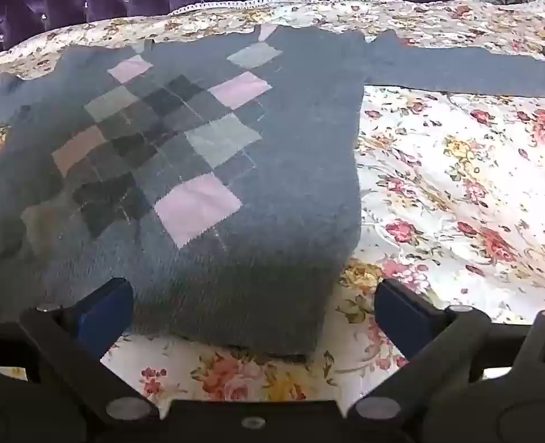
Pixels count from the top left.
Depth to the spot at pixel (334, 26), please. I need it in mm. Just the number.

599

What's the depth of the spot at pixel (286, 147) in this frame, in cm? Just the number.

35.5

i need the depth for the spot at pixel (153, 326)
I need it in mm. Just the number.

227

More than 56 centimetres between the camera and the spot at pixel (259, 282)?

No

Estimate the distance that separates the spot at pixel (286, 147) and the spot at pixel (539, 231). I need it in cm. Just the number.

24.5

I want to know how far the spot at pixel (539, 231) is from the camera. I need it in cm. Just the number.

33.1

